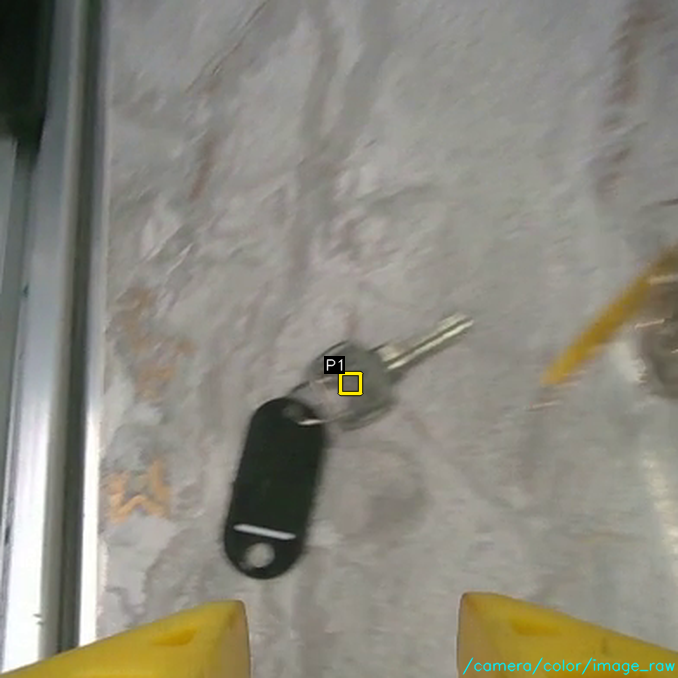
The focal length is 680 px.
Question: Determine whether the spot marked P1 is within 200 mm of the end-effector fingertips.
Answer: yes

